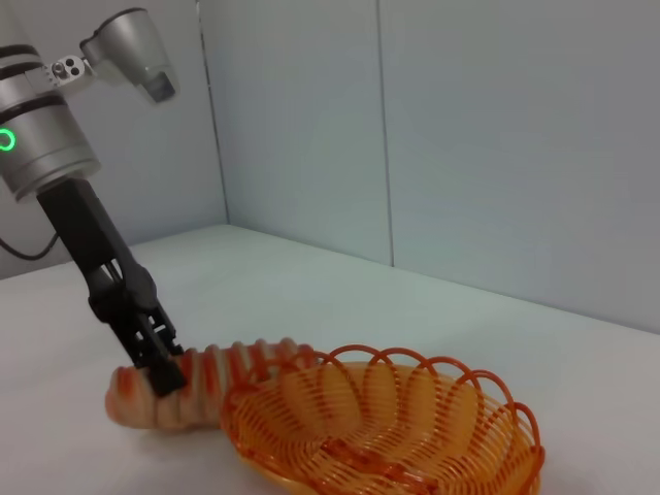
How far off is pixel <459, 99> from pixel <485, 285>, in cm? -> It's about 19.3cm.
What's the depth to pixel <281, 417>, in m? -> 0.405m or so.
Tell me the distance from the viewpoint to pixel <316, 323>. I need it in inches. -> Estimated at 24.5in.
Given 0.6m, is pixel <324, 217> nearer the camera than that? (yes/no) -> no
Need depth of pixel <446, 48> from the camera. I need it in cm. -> 60.8cm from the camera.
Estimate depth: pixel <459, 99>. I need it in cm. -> 61.3cm, roughly.
